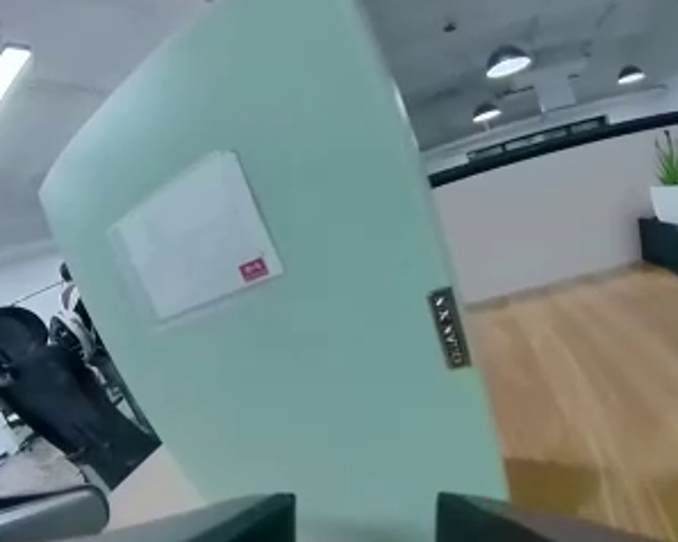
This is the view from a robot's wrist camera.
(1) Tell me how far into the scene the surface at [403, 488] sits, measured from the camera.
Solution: 15.6 centimeters.
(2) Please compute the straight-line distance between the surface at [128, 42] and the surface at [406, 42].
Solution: 316.3 centimeters.
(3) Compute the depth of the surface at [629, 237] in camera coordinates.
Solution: 51.7 centimeters.
